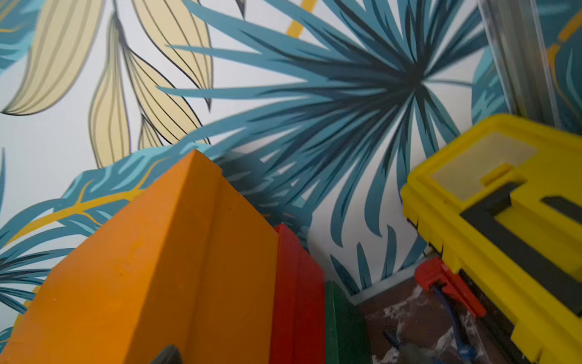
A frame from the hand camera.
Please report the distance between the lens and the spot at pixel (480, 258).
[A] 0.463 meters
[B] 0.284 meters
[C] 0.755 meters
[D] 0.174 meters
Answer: B
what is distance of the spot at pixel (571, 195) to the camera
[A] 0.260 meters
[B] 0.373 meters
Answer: A
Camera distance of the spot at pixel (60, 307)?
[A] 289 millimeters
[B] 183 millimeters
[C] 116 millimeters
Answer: A
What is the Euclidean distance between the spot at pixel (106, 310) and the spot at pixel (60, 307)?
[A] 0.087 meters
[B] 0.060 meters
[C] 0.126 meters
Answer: C
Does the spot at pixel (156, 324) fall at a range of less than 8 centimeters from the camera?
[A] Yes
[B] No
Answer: B
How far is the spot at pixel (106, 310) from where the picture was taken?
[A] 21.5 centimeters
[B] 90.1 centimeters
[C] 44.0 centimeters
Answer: A
